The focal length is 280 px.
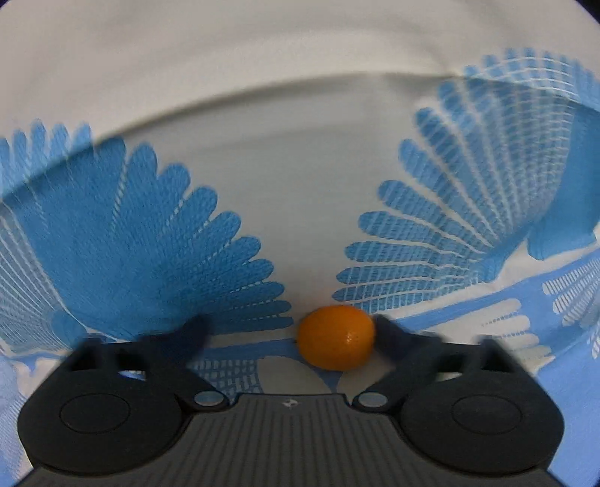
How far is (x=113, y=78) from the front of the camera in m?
0.07

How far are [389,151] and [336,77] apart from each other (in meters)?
0.03

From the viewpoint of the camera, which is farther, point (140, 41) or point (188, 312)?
point (188, 312)

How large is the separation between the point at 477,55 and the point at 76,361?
0.18 meters

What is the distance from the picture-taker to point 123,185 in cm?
9.1

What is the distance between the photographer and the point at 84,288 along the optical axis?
0.12 metres

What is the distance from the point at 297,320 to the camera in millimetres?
142

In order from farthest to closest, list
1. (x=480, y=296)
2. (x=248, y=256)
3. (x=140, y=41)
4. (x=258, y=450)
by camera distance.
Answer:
(x=480, y=296), (x=248, y=256), (x=140, y=41), (x=258, y=450)

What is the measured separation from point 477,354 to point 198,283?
11.7cm

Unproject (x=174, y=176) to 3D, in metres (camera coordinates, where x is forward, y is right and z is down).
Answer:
(0.093, -0.043, -0.027)

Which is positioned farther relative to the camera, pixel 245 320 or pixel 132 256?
pixel 245 320

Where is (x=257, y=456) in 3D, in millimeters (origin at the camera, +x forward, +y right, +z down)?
(40, -7, 37)

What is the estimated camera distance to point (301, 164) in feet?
0.32

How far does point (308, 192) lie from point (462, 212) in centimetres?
7.5

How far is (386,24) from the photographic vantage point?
0.07 meters

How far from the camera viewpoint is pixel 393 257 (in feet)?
0.41

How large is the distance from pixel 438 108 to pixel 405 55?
0.96 inches

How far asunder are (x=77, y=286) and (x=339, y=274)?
0.451 feet

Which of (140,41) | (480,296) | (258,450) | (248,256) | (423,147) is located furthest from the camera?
(480,296)

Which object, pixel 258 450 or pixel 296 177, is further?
pixel 296 177

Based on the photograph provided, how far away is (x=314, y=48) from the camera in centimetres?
7.3

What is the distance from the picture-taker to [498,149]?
9.4 cm

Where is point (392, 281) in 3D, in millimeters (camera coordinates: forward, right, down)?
(133, 50, 16)
